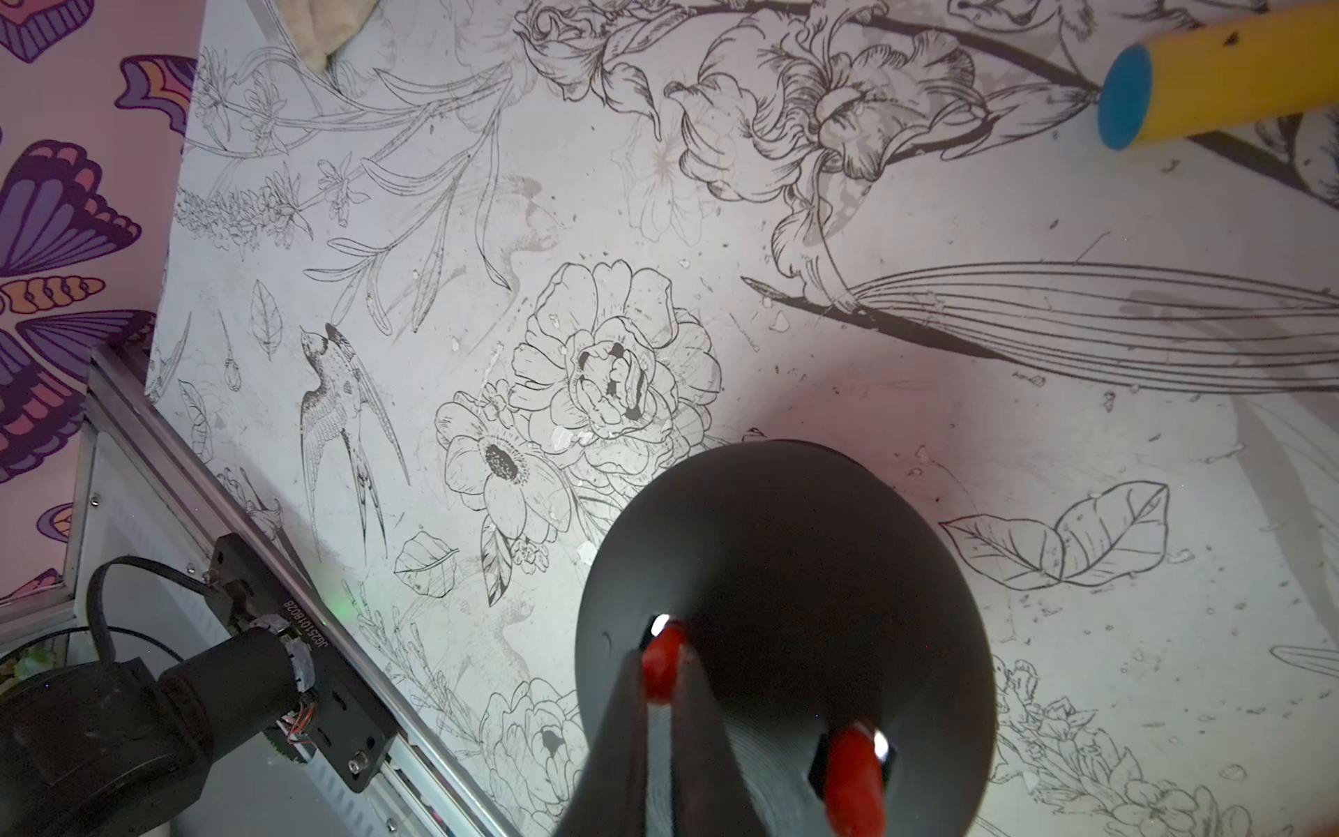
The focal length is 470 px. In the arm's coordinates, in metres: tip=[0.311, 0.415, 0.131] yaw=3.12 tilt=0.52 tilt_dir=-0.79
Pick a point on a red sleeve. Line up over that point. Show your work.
Red sleeve: at (663, 674)
Where the gripper would land: (677, 649)
Offset right in the image ≈ 0.003 m
Offset up in the image ≈ 0.003 m
Image right, in the arm's axes = (cos(yaw), sin(yaw)) = (cos(3.12), sin(3.12)) = (-1.000, 0.022)
Image up, in the arm's axes = (-sin(yaw), cos(yaw)) = (-0.022, -1.000)
Move = offset right × image right + offset up × image up = 0.003 × (-1.000, 0.022) + 0.003 × (-0.022, -1.000) = (-0.003, -0.003) m
New position = tip + move = (0.311, 0.415) + (-0.003, -0.003) = (0.308, 0.412) m
Length of the move = √((-0.003)² + (-0.003)²) = 0.004 m
Lined up before moving (within 0.02 m)? 0.004 < 0.02, so yes
